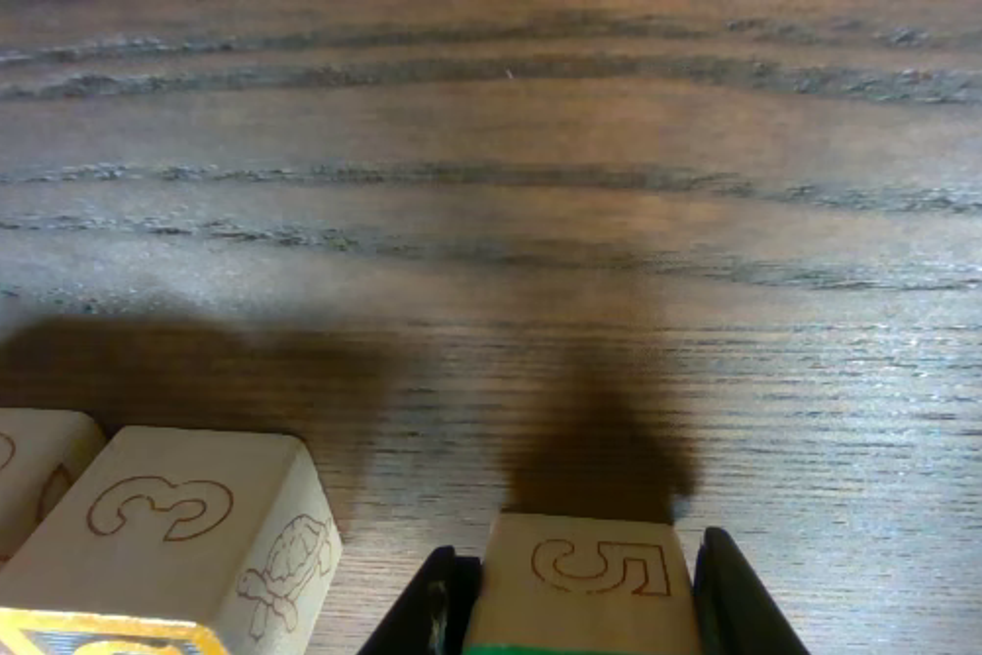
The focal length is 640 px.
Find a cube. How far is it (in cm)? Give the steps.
Location: (585, 630)
Endpoints: (475, 609), (692, 609)
Size in pixels = 692 - 475 = 217 px
Real size ≈ 2.8 cm
Depth = focal length × real size / size in pixels = 640 × 2.8 / 217 = 8.3 cm
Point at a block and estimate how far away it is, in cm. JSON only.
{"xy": [153, 601], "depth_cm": 7.4}
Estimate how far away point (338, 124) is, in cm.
6.5
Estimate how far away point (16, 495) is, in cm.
8.4
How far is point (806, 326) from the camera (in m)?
0.08
